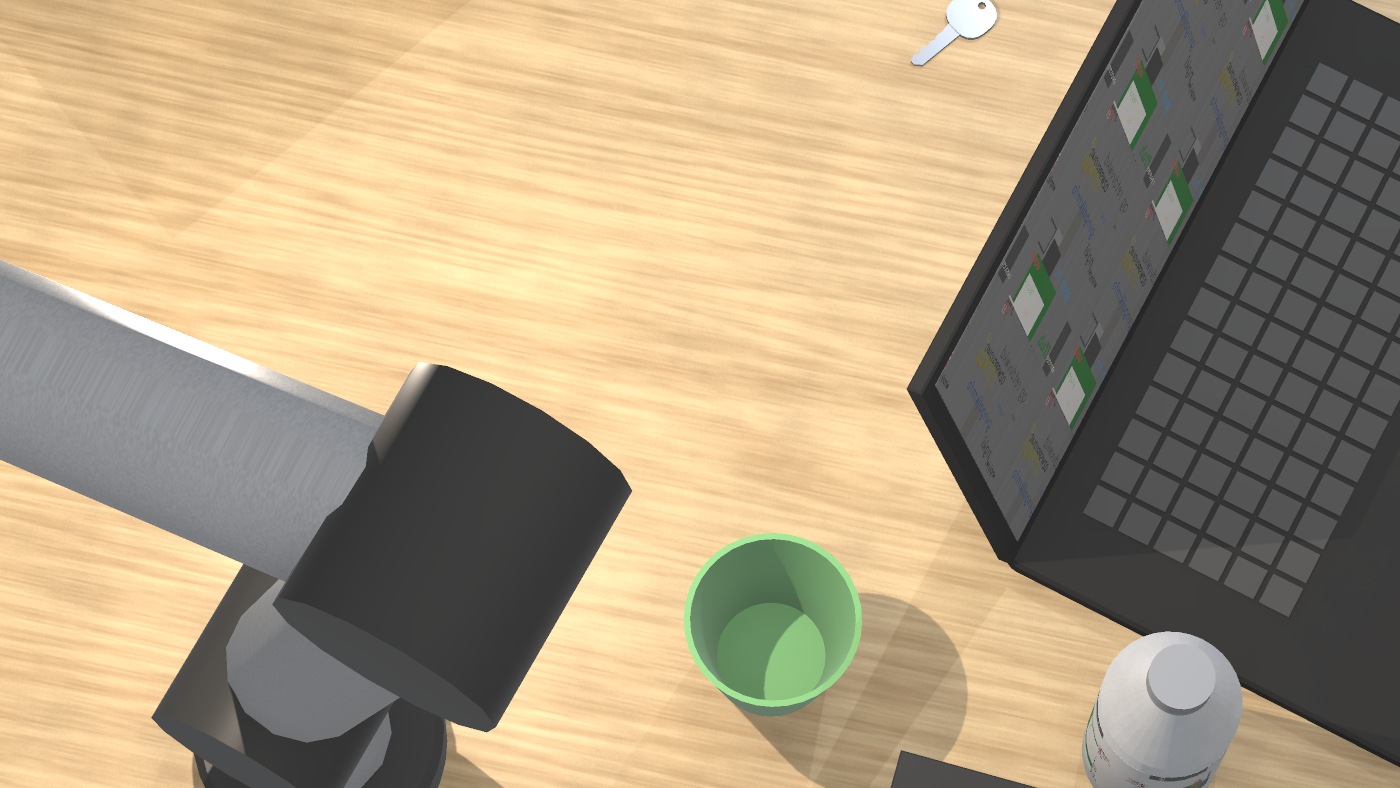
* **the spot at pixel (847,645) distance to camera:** 2.19 m
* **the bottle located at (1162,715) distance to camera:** 2.10 m
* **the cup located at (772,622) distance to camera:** 2.25 m
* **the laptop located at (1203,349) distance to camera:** 2.28 m
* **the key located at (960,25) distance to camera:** 2.34 m
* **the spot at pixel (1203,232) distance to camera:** 2.30 m
